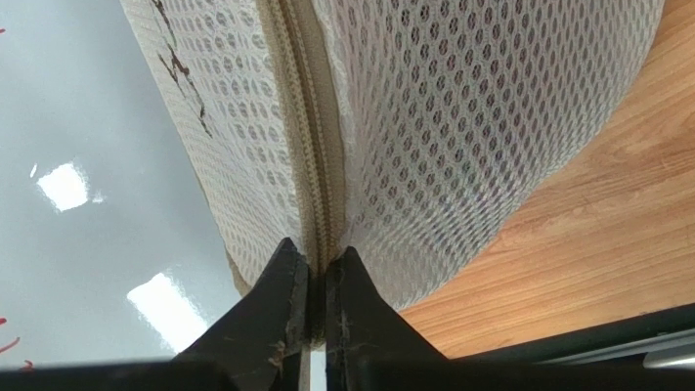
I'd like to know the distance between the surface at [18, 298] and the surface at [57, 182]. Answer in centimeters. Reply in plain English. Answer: They're about 6.9 cm apart.
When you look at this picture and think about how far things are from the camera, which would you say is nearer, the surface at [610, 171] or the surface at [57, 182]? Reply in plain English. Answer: Should be the surface at [610, 171].
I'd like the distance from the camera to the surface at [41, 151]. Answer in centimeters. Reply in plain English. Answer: The surface at [41, 151] sits about 32.0 cm away.
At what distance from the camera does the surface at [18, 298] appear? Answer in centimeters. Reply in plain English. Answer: I'd estimate 33.6 cm.
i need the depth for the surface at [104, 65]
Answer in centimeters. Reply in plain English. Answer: It's roughly 31.4 cm from the lens.
